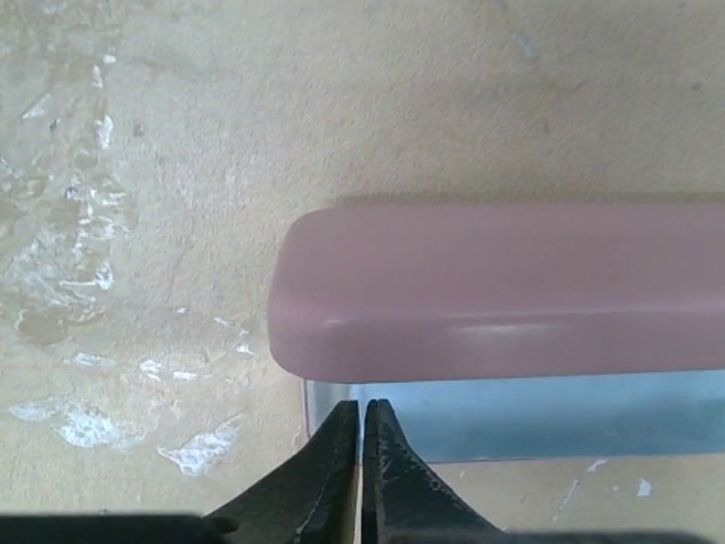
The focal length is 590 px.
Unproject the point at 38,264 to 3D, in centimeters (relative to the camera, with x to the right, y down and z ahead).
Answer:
(-9.6, -0.2, 18.1)

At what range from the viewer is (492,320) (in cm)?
9.6

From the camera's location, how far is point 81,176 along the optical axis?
0.575 feet

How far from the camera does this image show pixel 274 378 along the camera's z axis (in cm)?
19.1

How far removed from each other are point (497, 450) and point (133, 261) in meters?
0.131

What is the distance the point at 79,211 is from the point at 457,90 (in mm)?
115

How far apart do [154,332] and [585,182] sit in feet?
0.461

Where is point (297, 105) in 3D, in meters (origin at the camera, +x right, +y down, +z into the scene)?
(-0.018, -0.047, 0.172)

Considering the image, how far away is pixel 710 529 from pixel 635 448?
0.053 meters

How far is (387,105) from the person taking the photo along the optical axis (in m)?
0.173

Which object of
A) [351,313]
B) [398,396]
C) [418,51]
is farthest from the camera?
[398,396]

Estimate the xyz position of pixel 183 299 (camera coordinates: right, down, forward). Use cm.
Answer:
(-5.5, 0.9, 18.4)

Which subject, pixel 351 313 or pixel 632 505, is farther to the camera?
pixel 632 505

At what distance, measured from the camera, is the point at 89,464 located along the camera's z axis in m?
0.196

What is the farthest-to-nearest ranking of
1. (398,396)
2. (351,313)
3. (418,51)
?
1. (398,396)
2. (418,51)
3. (351,313)

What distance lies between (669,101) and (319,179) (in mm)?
106

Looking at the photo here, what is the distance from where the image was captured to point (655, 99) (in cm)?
17.3

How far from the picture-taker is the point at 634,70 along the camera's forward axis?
17.2cm

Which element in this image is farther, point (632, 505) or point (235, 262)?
point (632, 505)

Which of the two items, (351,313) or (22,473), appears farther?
(22,473)

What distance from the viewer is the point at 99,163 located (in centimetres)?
17.4

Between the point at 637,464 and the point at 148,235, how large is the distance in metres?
0.181

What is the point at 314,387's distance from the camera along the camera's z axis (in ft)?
0.629
